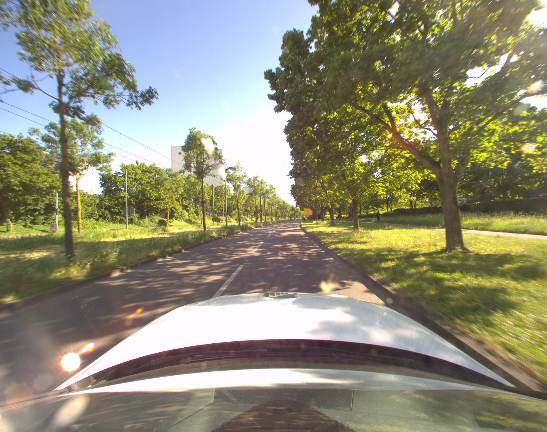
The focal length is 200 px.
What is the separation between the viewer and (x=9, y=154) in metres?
21.3

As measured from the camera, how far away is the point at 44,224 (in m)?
26.3

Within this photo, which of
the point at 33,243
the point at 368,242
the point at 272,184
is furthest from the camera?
the point at 272,184

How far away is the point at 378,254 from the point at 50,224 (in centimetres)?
3880

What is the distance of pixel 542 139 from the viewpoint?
6.88 metres

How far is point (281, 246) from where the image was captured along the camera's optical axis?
10.6 m

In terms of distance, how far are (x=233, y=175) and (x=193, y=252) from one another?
17165 mm

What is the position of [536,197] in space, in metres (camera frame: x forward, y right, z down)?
(21.00, 26.54, -1.77)

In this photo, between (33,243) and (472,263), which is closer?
(472,263)

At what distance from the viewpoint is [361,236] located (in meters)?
11.3

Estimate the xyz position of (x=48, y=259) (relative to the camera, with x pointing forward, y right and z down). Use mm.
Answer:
(4807, -5373, 1038)

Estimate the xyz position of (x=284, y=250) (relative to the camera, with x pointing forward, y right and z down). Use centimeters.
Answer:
(926, 34, 158)

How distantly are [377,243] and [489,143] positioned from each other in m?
5.14

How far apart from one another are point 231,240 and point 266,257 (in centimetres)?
661

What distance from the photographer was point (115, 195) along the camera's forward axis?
35377 mm

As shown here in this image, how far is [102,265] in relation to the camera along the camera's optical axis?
5622mm

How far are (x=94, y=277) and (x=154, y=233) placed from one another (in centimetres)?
1783

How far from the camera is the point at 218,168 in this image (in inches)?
587

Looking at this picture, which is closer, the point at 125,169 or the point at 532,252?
the point at 532,252

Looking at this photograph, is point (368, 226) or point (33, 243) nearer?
point (33, 243)

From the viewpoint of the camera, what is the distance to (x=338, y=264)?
20.8 ft

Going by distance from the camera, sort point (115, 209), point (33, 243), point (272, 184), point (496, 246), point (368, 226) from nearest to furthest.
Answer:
point (496, 246) < point (33, 243) < point (368, 226) < point (115, 209) < point (272, 184)

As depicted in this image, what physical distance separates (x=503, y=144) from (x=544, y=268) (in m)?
5.75
